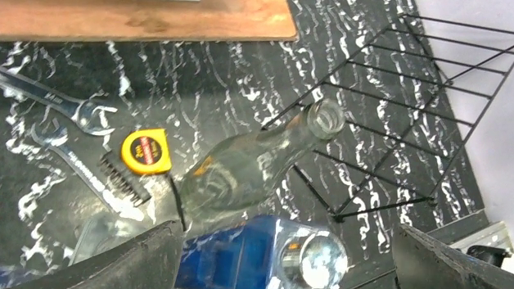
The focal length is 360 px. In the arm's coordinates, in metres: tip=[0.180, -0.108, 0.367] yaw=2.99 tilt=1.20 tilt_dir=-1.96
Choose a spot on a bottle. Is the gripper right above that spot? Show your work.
Bottle: at (232, 181)
Spot straight below the gripper: (145, 262)
Error right in the image ≈ 0.050 m
Error up in the image ≈ 0.075 m
Image right, in the arm's axes = (cos(yaw), sin(yaw)) = (cos(2.99), sin(2.99)) = (-0.989, 0.151)
Image up, in the arm's axes = (-sin(yaw), cos(yaw)) = (-0.151, -0.989)
Move = error right × image right + error up × image up = 0.050 × (-0.989, 0.151) + 0.075 × (-0.151, -0.989) = (-0.061, -0.067) m
Goal = tip + move = (0.180, -0.108) + (-0.061, -0.067) = (0.119, -0.175) m
Distance to move = √((-0.061)² + (-0.067)²) = 0.091 m
Lined up (within 0.02 m)? 0.091 ≥ 0.02, so no
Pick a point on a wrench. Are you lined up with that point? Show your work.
Wrench: at (84, 111)
Spot straight below the gripper: (145, 262)
Error right in the image ≈ -0.093 m
Error up in the image ≈ 0.184 m
Image right, in the arm's axes = (cos(yaw), sin(yaw)) = (cos(2.99), sin(2.99)) = (-0.989, 0.151)
Image up, in the arm's axes = (-sin(yaw), cos(yaw)) = (-0.151, -0.989)
Move = error right × image right + error up × image up = -0.093 × (-0.989, 0.151) + 0.184 × (-0.151, -0.989) = (0.064, -0.196) m
Goal = tip + move = (0.180, -0.108) + (0.064, -0.196) = (0.244, -0.304) m
Distance to move = √(0.064² + (-0.196)²) = 0.206 m
Lined up (within 0.02 m)? 0.206 ≥ 0.02, so no
